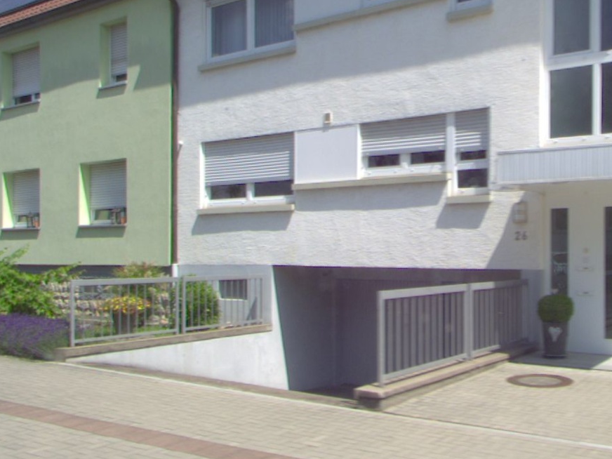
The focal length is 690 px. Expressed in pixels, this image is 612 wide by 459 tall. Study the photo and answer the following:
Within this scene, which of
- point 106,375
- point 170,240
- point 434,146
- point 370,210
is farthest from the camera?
point 170,240

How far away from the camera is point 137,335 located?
1085cm

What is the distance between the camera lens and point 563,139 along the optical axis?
9348mm

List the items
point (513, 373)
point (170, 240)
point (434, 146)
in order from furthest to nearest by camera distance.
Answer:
point (170, 240)
point (434, 146)
point (513, 373)

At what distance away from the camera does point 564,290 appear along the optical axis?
9.88 m

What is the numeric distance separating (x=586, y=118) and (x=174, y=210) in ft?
28.0

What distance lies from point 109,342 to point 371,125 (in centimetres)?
521

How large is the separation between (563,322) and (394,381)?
523 centimetres

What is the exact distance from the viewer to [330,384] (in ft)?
46.0

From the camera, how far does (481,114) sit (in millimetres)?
10177

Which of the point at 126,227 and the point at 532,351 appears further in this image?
the point at 126,227

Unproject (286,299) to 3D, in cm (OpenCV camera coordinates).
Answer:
(-33, 127, 1310)

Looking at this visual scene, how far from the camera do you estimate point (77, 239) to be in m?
16.7

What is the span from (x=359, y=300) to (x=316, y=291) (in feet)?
3.06

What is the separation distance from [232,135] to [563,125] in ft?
20.8

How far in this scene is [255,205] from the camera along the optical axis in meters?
13.3

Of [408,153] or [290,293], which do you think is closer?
[408,153]

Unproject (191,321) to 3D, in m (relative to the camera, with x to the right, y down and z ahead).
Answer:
(-1.91, 1.52, 12.18)

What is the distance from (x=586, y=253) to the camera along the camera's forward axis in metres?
9.17

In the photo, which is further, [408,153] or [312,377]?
[312,377]

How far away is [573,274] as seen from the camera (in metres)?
9.29

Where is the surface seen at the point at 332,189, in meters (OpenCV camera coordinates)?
(0.49, -0.66, 12.01)

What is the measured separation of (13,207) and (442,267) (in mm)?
12777
